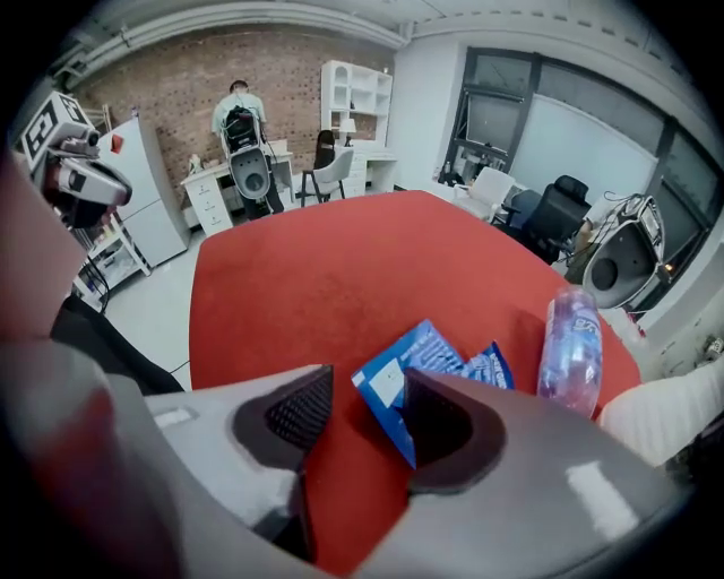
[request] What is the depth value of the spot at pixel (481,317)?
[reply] Roughly 0.185 m.
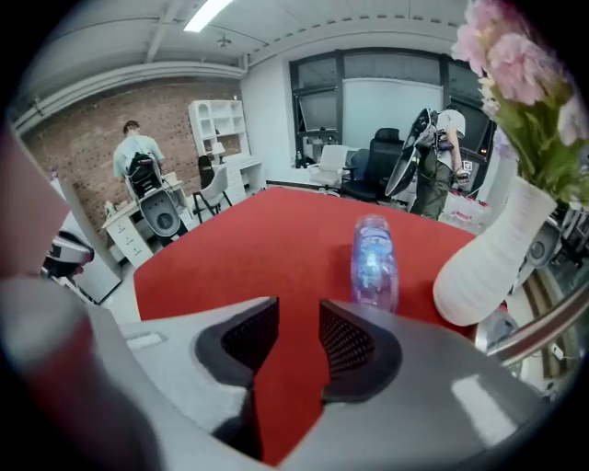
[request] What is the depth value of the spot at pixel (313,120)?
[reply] Roughly 2.346 m.
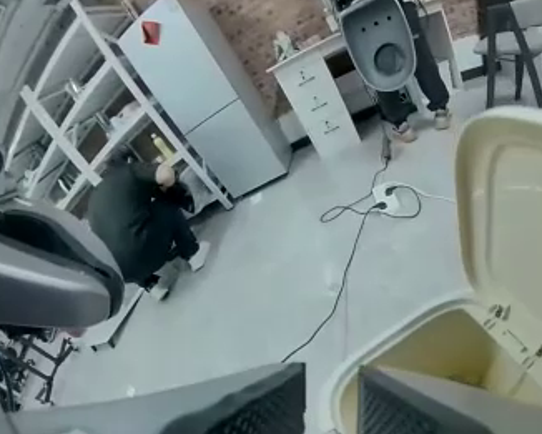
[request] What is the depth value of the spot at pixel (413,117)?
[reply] Roughly 1.616 m.
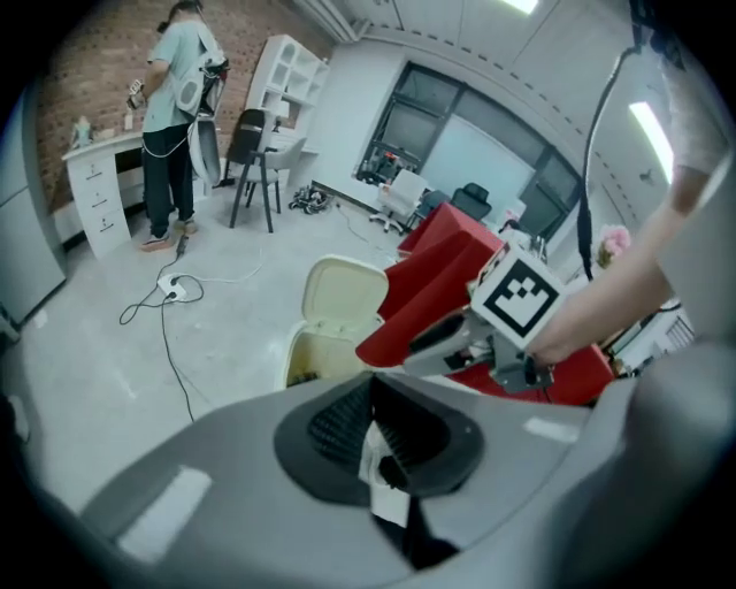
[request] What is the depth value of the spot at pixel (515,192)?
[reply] Roughly 2.181 m.
